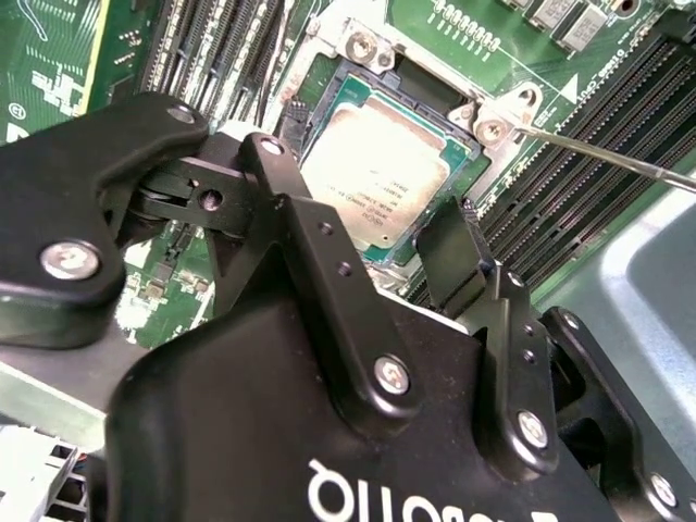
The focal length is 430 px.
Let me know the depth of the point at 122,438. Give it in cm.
About 5.4 cm.

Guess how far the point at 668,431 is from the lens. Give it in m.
That's 0.116 m.

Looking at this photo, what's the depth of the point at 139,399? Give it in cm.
Its depth is about 5.5 cm.

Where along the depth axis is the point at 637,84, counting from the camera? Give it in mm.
124 mm.

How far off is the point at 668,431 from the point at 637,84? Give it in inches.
I get 3.9 in.

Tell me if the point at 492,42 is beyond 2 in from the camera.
yes

